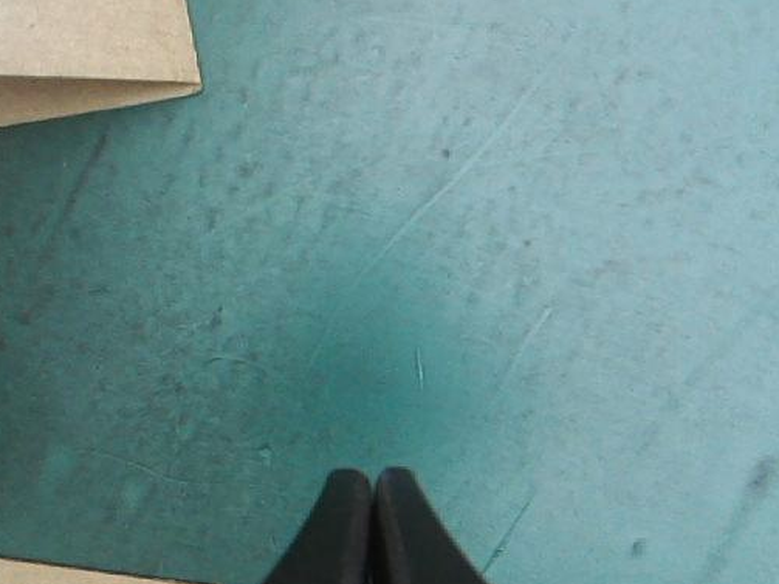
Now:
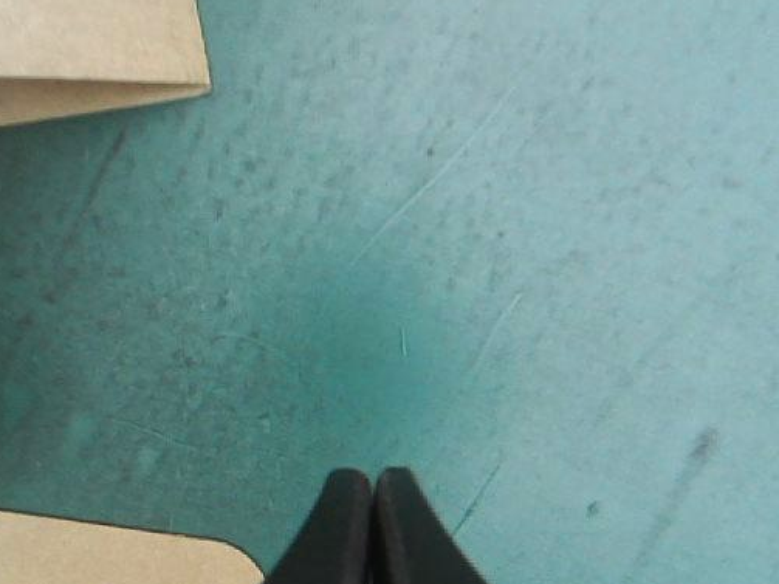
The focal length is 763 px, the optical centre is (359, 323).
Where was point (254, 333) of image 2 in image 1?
[252, 356]
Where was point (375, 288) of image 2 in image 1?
[386, 304]
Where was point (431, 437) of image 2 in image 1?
[451, 470]
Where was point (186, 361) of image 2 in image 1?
[176, 387]
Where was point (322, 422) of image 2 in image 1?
[329, 454]
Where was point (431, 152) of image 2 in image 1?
[447, 153]
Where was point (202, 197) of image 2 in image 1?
[192, 205]
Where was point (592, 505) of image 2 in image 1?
[636, 544]
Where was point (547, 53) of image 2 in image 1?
[576, 39]
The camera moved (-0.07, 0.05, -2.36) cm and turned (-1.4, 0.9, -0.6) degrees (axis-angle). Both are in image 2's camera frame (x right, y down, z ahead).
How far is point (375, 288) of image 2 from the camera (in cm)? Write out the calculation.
In image 1: (386, 304)
Lens distortion: small
With the camera's turn undone = (386, 304) rotated by (1.4, -0.9, 0.6) degrees = (374, 286)
Disparity in y = 286 - 288 = -2 px, too small to triangulate
Estimated depth ~ 22.4 cm
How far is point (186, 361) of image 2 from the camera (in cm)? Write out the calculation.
In image 1: (176, 387)
Lens distortion: small
With the camera's turn undone = (176, 387) rotated by (1.4, -0.9, 0.6) degrees = (163, 366)
Disparity in x = 163 - 186 = -23 px
Pixels from centre = 163 - 359 = -196 px
Depth = (focal length * move right - pixels from centre * move ahead) / disparity = (763 * (-0.07) - (-196) * (-2.36)) / (-23) = (-53.41 - 462.56) / (-23) = -515.97 / (-23) = 22.4 cm
